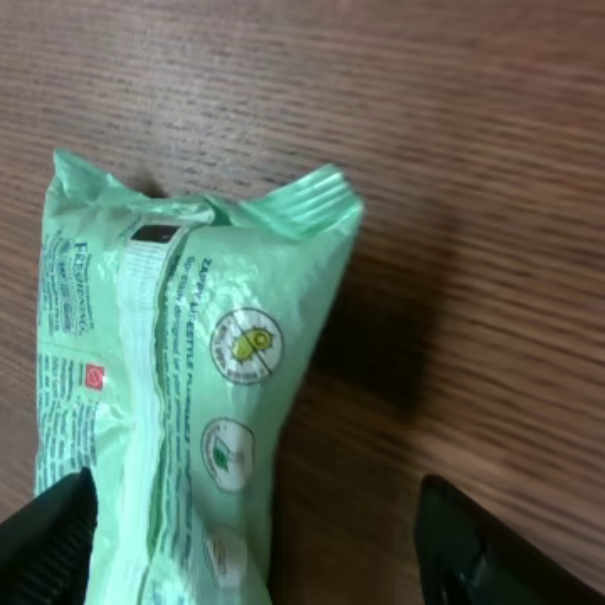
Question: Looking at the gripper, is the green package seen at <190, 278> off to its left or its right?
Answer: left

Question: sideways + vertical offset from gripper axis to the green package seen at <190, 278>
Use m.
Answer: left 0.011 m, up 0.035 m

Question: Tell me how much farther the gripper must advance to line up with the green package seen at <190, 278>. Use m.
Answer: 0.015 m

